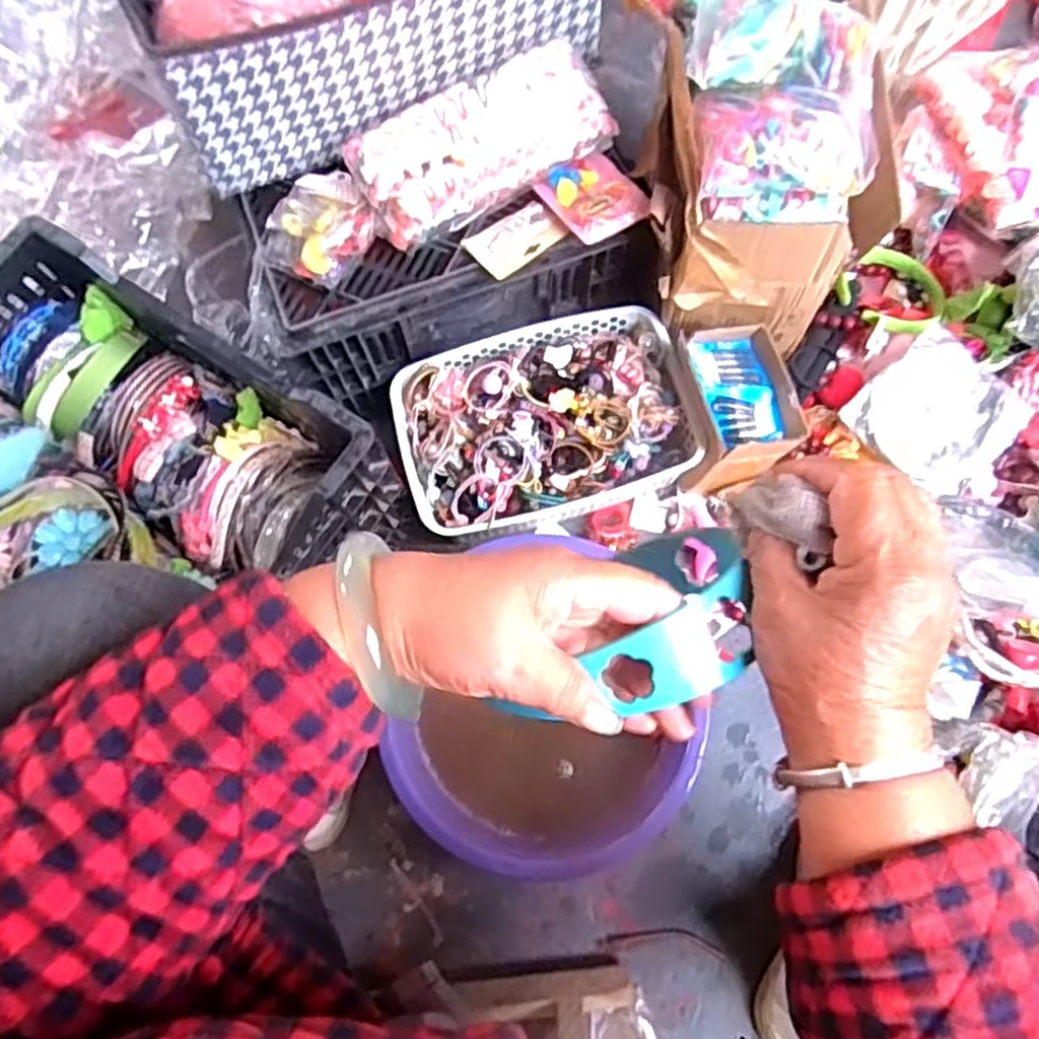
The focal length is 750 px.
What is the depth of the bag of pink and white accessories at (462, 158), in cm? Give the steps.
Opposite edges: (366, 200), (596, 84)
Actual size ≈ 23.4 cm
Size in the image = √((596 - 366)² + (200 - 84)²) = 258 px
Distance = focal length × actual size / size in the image = 750 × 23.4 / 258 = 68.0 cm
